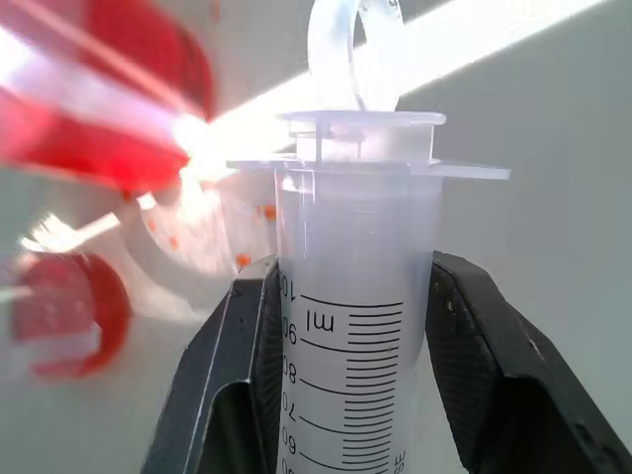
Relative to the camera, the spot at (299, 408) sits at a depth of 0.09 meters.
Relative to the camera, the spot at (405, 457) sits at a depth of 0.10 meters.
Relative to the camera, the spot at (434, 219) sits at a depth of 0.08 meters.
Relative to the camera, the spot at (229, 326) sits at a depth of 0.07 meters.
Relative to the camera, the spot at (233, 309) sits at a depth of 0.07 meters.
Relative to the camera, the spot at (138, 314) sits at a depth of 0.21 meters.
